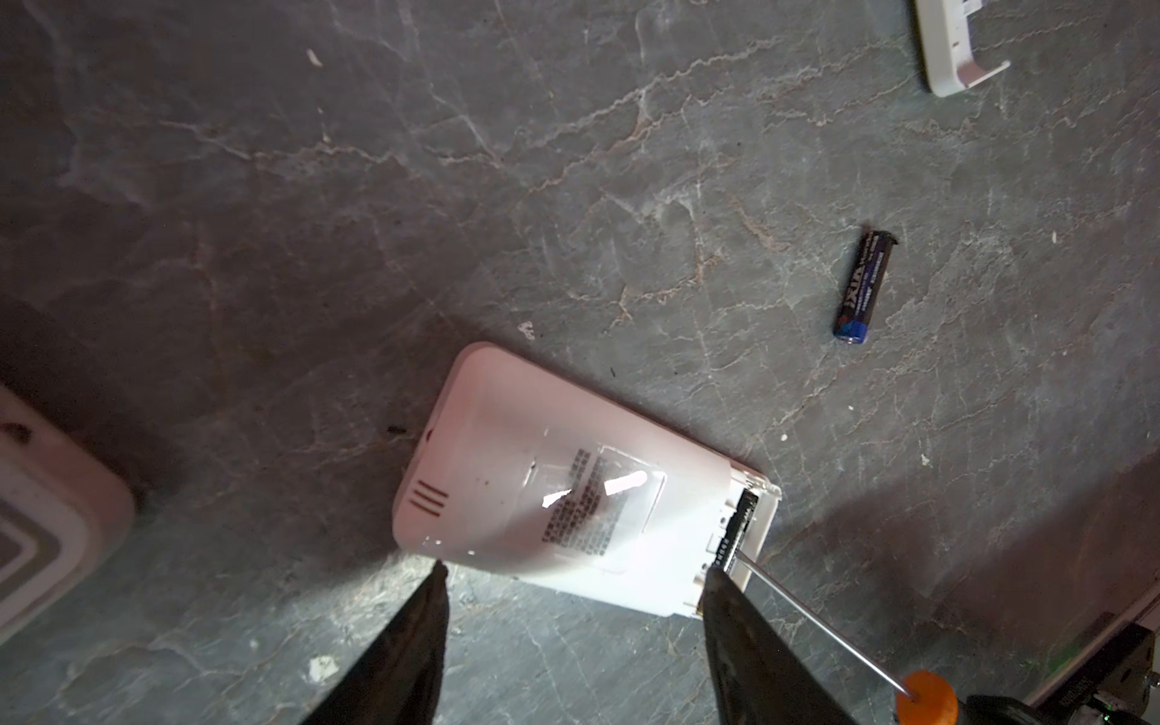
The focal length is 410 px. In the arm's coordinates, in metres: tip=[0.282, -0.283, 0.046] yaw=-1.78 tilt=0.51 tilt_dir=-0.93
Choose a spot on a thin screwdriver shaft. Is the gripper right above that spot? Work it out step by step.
Thin screwdriver shaft: at (795, 600)
Going straight down, the gripper lands at: (545, 549)
Offset right in the picture ≈ 0.117 m
Offset up in the picture ≈ -0.053 m
Picture right, in the arm's axes = (cos(yaw), sin(yaw)) = (cos(-1.78), sin(-1.78)) = (-0.208, -0.978)
Picture up, in the arm's axes = (-sin(yaw), cos(yaw)) = (0.978, -0.208)
Move = offset right × picture right + offset up × picture up = 0.117 × (-0.208, -0.978) + (-0.053) × (0.978, -0.208) = (-0.076, -0.103) m
Goal = tip + move = (0.282, -0.283) + (-0.076, -0.103) = (0.206, -0.386) m
Distance to move = √((-0.076)² + (-0.103)²) = 0.128 m
Lined up (within 0.02 m)? 0.128 ≥ 0.02, so no
